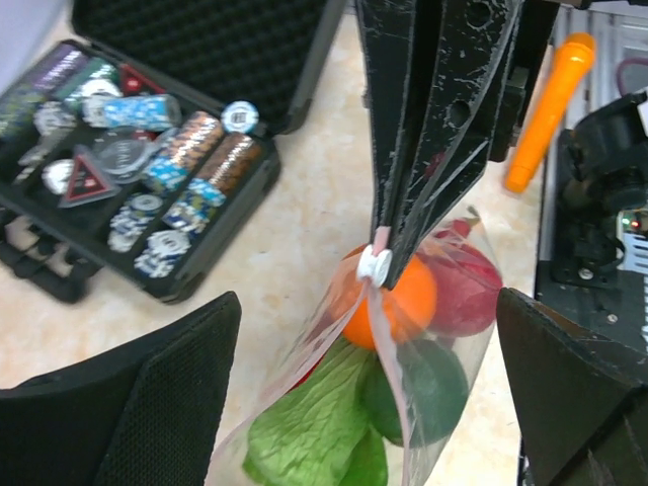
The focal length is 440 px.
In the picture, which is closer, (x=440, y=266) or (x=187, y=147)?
(x=440, y=266)

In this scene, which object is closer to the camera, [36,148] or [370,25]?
[370,25]

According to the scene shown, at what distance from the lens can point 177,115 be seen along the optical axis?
517 millimetres

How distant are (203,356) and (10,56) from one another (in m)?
0.74

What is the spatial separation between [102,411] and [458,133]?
13.3cm

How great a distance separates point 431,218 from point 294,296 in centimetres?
30.8

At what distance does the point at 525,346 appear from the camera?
11.4 cm

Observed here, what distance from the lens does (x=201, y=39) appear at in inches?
21.08

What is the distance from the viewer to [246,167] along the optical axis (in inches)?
19.16

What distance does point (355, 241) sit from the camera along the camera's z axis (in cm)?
49.9

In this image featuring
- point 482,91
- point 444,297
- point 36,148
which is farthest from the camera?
point 36,148

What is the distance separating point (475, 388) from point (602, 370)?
386mm

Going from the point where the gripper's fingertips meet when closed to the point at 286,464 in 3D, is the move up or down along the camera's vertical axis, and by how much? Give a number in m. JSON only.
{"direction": "down", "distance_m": 0.118}

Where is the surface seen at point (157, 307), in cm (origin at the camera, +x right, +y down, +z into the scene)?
(-17.9, 7.0, 49.6)

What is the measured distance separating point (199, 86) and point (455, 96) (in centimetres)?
45.5

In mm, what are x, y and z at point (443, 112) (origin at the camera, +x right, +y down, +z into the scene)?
(43, -46, 152)

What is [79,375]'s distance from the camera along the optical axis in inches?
3.30

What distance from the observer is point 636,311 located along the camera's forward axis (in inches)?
16.85

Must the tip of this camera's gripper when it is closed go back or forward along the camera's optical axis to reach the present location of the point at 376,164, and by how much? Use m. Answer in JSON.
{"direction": "forward", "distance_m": 0.024}

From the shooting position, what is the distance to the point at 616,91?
528mm

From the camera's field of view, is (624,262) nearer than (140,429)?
No

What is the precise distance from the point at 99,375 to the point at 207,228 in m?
0.39

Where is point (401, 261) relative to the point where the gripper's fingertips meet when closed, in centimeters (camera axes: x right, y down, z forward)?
(1.7, -1.1, 3.6)

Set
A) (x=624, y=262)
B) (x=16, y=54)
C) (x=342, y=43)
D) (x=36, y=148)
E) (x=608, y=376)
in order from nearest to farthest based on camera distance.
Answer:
1. (x=608, y=376)
2. (x=624, y=262)
3. (x=36, y=148)
4. (x=342, y=43)
5. (x=16, y=54)

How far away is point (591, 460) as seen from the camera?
80 mm

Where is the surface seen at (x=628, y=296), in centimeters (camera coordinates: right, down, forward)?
(32.6, 5.7, 43.5)

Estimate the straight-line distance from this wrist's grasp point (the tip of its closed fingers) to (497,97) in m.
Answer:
0.09
